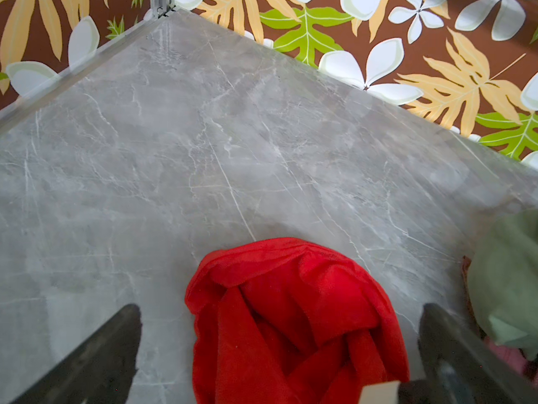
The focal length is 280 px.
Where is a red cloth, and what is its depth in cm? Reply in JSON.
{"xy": [296, 324], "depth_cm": 23.0}
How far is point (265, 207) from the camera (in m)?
0.353
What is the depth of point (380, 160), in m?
0.476
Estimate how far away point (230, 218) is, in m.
0.331
